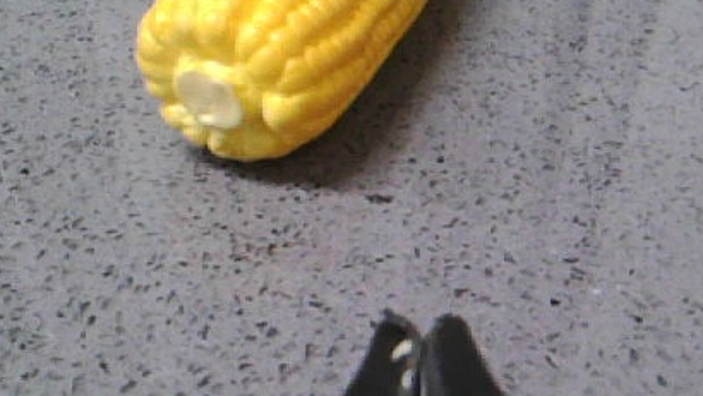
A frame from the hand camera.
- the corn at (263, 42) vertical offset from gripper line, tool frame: 3 centimetres up.
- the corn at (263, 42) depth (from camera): 18 centimetres.
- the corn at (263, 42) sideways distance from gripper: 3 centimetres to the left.
